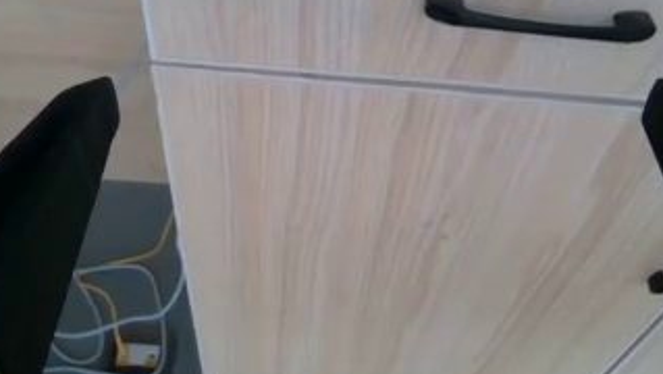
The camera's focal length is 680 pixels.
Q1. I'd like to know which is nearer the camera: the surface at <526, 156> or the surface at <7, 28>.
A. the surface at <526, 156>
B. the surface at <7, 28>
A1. A

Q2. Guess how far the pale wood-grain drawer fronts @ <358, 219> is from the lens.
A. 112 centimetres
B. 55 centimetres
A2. B

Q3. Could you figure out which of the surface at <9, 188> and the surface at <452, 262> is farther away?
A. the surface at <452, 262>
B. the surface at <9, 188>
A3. A

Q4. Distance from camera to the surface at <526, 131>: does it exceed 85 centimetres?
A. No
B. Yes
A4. A

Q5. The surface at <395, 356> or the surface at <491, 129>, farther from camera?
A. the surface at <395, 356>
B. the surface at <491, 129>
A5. A

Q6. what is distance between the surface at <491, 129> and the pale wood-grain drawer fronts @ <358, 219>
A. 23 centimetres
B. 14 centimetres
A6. B

